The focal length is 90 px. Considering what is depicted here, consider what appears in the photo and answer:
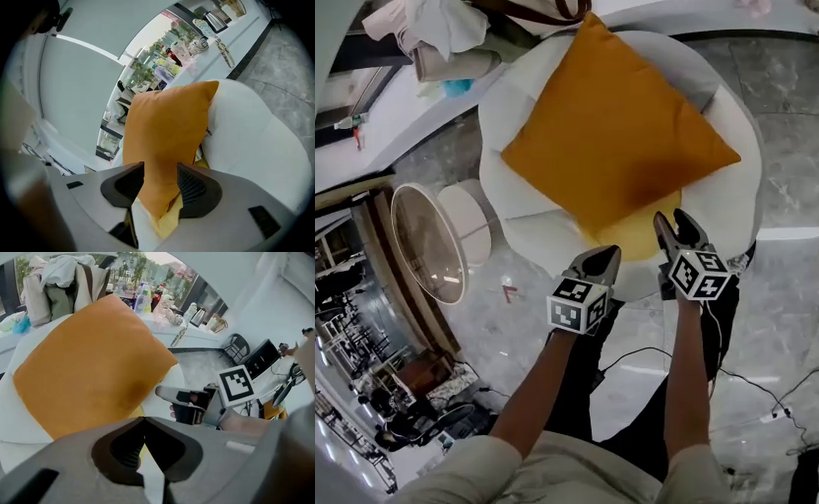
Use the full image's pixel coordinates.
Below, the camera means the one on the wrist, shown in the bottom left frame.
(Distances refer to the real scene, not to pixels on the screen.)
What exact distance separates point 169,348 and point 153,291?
0.586 m

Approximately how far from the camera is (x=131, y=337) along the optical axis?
0.851 ft

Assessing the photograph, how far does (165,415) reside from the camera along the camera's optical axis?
1.195ft

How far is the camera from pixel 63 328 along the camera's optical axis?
160 millimetres

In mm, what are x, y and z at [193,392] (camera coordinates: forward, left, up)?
(166, -67, -26)

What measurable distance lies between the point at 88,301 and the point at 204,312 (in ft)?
3.639

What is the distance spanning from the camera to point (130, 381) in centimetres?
25.8

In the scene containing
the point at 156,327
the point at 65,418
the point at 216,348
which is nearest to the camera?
the point at 65,418

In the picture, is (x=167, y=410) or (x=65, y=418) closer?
(x=65, y=418)

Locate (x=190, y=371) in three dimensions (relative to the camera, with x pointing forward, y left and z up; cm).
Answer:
(110.1, -40.0, 7.9)

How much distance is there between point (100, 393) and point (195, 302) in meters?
1.271

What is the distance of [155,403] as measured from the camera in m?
0.377

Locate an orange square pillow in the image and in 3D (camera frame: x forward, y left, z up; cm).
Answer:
[89,370], at (20.4, 18.2, 1.8)

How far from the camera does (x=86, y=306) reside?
0.191 metres

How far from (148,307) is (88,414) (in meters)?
0.747

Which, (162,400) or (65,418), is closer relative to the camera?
(65,418)

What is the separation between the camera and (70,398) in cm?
17.9

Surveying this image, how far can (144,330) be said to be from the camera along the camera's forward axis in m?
0.283
